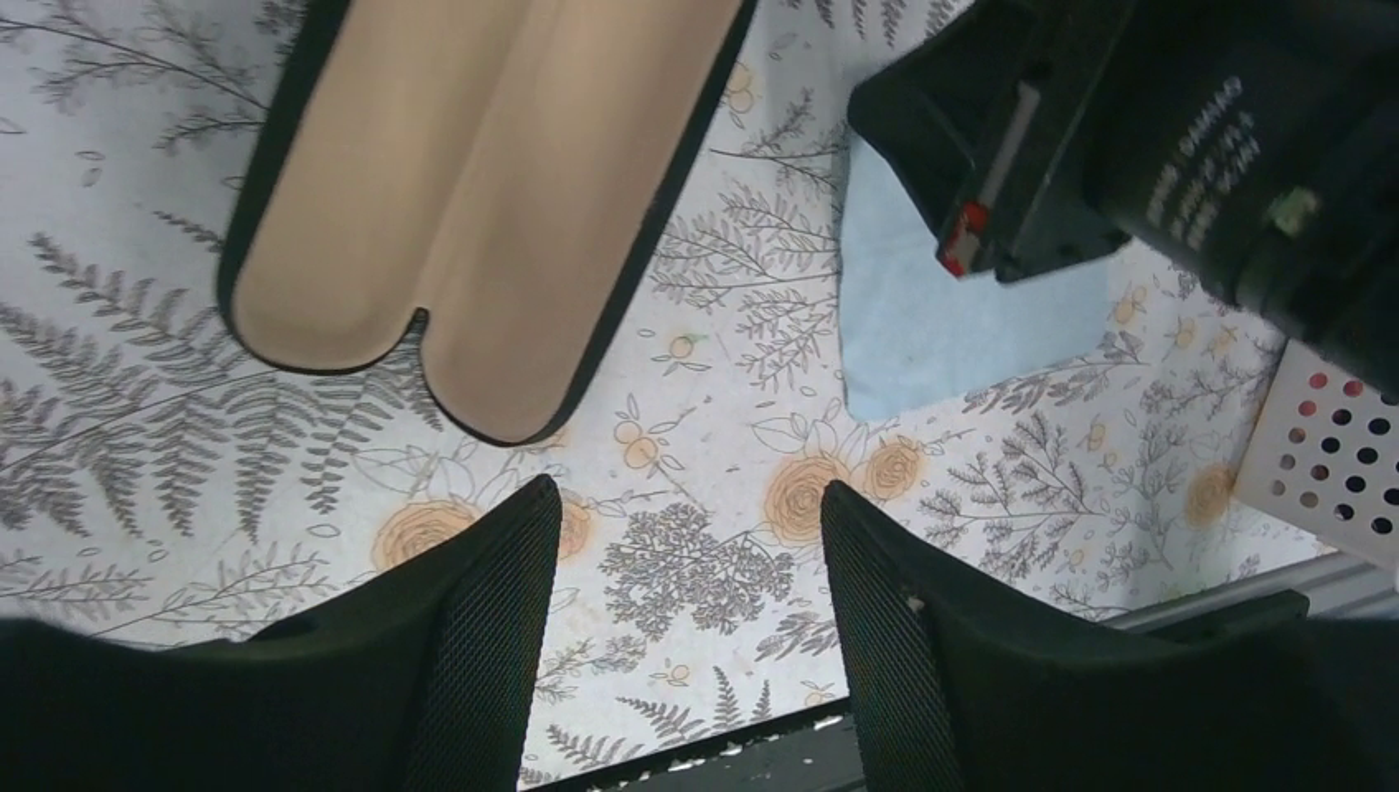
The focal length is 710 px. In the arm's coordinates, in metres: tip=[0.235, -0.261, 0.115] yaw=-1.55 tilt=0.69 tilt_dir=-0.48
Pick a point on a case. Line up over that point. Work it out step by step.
Case: at (482, 132)
Where the gripper would land: (580, 374)
Gap right in the picture ≈ -0.027 m
Gap up in the picture ≈ 0.079 m
Picture right, in the arm's axes = (cos(yaw), sin(yaw)) = (cos(-1.55), sin(-1.55)) = (0.021, -1.000)
Picture up, in the arm's axes = (-sin(yaw), cos(yaw)) = (1.000, 0.021)
Move = gap right × picture right + gap up × picture up = -0.027 × (0.021, -1.000) + 0.079 × (1.000, 0.021) = (0.078, 0.029) m
New position = tip + move = (0.235, -0.261) + (0.078, 0.029) = (0.313, -0.232) m
Length of the move = √(0.078² + 0.029²) = 0.083 m
Lined up already (within 0.02 m)? 0.083 ≥ 0.02, so no
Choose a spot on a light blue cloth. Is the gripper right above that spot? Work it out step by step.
Light blue cloth: at (944, 334)
Where the gripper would land: (580, 374)
Gap right in the picture ≈ 0.155 m
Gap up in the picture ≈ 0.006 m
Picture right, in the arm's axes = (cos(yaw), sin(yaw)) = (cos(-1.55), sin(-1.55)) = (0.021, -1.000)
Picture up, in the arm's axes = (-sin(yaw), cos(yaw)) = (1.000, 0.021)
Move = gap right × picture right + gap up × picture up = 0.155 × (0.021, -1.000) + 0.006 × (1.000, 0.021) = (0.009, -0.155) m
New position = tip + move = (0.235, -0.261) + (0.009, -0.155) = (0.244, -0.416) m
Length of the move = √(0.009² + (-0.155)²) = 0.155 m
Lined up (within 0.02 m)? 0.155 ≥ 0.02, so no
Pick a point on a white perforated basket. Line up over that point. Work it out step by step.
White perforated basket: at (1318, 474)
Where the gripper would land: (580, 374)
Gap right in the picture ≈ 0.371 m
Gap up in the picture ≈ -0.074 m
Picture right, in the arm's axes = (cos(yaw), sin(yaw)) = (cos(-1.55), sin(-1.55)) = (0.021, -1.000)
Picture up, in the arm's axes = (-sin(yaw), cos(yaw)) = (1.000, 0.021)
Move = gap right × picture right + gap up × picture up = 0.371 × (0.021, -1.000) + (-0.074) × (1.000, 0.021) = (-0.066, -0.373) m
New position = tip + move = (0.235, -0.261) + (-0.066, -0.373) = (0.169, -0.634) m
Length of the move = √((-0.066)² + (-0.373)²) = 0.379 m
Lined up already (within 0.02 m)? 0.379 ≥ 0.02, so no
